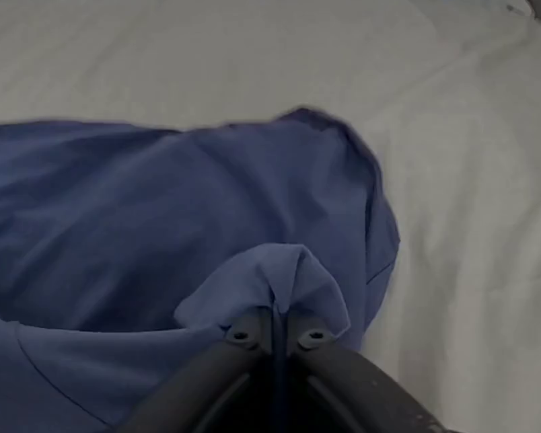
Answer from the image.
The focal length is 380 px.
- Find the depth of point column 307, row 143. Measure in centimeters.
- ~27.6 centimeters
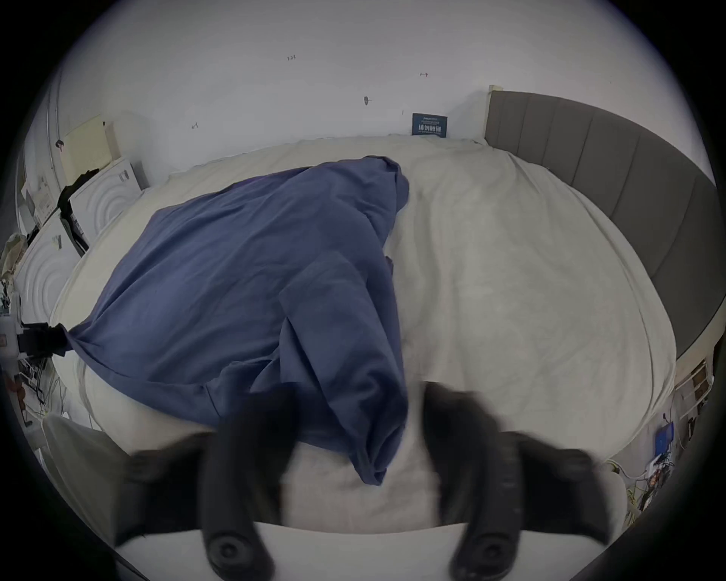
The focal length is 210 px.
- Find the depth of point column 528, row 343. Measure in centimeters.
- ~18.7 centimeters
